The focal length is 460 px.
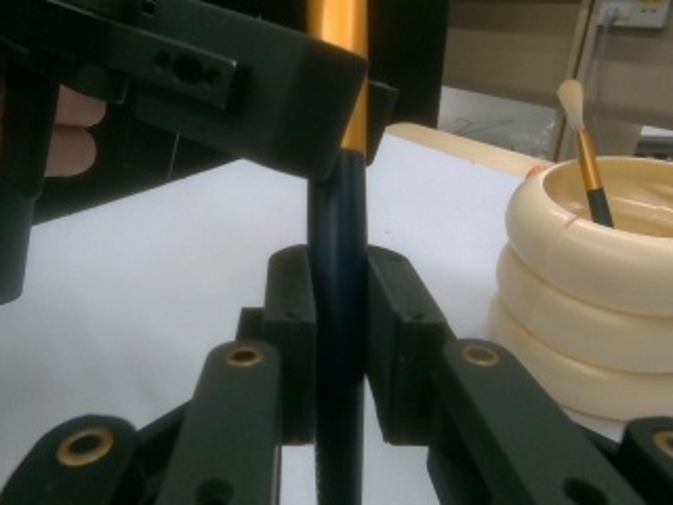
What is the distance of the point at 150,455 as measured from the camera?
5.9 centimetres

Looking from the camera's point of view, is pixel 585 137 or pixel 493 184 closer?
pixel 585 137

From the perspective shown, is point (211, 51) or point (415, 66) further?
point (415, 66)

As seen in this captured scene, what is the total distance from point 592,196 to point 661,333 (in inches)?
2.88

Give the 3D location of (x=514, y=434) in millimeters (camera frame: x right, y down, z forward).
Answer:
(20, 21, 54)

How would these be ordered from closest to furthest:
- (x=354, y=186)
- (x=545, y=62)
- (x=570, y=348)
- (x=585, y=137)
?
1. (x=354, y=186)
2. (x=570, y=348)
3. (x=585, y=137)
4. (x=545, y=62)

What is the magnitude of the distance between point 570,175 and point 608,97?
4.750ft

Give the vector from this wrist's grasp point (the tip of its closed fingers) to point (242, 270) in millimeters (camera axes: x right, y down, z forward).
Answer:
(-69, 7, 230)

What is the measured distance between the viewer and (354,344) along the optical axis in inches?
3.39

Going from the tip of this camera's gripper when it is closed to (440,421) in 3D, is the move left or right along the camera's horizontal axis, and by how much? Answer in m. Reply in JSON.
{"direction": "right", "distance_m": 0.018}

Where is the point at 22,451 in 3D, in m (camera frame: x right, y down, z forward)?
(-0.161, 0.102, 0.217)

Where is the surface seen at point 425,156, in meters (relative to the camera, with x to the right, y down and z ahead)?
(0.095, -0.103, 0.506)

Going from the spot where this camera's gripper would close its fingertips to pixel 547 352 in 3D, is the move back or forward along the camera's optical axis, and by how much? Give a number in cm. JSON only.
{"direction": "forward", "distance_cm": 11.4}

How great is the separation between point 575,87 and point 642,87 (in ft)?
4.619

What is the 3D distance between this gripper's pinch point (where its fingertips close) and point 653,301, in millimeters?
143

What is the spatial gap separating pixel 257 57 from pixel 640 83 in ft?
5.336

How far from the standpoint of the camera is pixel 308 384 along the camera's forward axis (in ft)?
0.237

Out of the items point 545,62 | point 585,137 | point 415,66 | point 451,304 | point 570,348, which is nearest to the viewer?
point 570,348

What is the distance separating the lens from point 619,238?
0.185m

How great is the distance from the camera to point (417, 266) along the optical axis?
34.1cm

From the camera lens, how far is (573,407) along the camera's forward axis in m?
0.228

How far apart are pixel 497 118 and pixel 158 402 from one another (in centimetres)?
243.1

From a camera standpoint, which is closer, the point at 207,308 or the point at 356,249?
the point at 356,249

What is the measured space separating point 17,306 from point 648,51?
1.594 m

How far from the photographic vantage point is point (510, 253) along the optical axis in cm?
23.9

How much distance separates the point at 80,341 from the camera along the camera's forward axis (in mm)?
282

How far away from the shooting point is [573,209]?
0.247m
